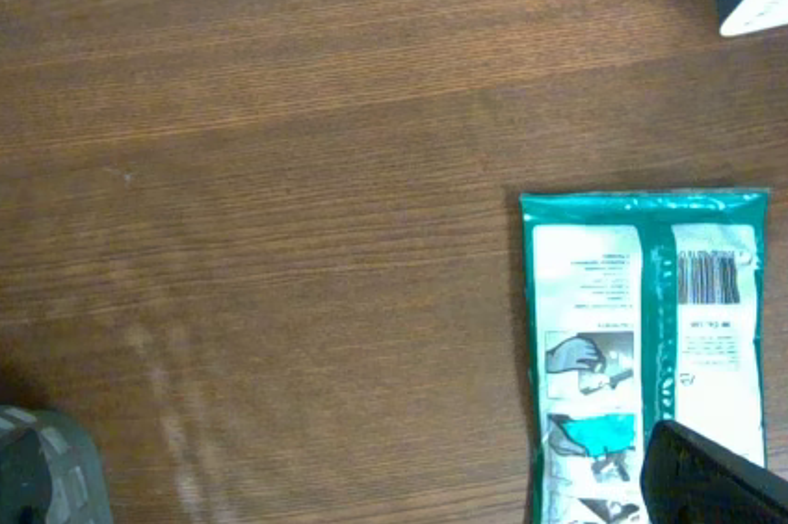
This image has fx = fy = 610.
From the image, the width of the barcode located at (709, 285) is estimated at 3 centimetres.
